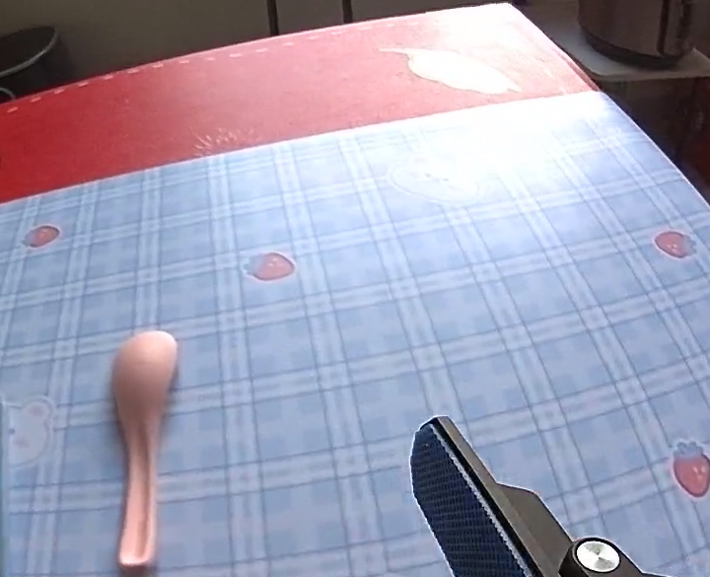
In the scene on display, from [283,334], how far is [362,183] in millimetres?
138

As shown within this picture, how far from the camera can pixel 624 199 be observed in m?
0.399

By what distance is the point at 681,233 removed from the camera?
0.373 metres

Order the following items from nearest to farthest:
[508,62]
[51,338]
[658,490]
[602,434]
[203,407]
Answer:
[658,490], [602,434], [203,407], [51,338], [508,62]

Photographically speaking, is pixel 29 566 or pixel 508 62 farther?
pixel 508 62

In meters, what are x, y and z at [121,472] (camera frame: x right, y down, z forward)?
(-0.112, 0.093, 0.277)

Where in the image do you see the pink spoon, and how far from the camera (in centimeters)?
(143, 441), 27.9 centimeters

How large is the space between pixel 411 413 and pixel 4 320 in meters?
0.263

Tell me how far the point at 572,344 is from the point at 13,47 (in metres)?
1.205

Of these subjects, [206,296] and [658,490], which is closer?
[658,490]

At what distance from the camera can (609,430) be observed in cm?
28.3

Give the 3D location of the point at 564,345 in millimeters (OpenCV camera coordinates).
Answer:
(116, 31, 320)

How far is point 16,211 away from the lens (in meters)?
0.429

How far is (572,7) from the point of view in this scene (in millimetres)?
1331

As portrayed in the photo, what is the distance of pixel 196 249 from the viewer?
0.386 m

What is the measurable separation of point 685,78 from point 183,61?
1.102 m

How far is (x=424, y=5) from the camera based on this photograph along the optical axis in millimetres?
1325

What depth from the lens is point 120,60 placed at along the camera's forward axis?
1.226 meters
